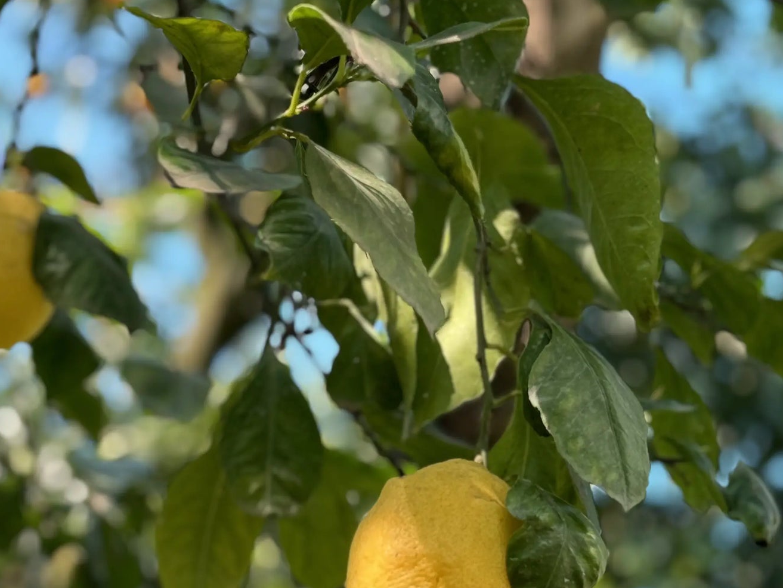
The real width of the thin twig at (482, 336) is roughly 0.003 m.
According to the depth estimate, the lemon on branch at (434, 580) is 0.808 m from the camera.
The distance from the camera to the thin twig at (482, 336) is 0.832 m.
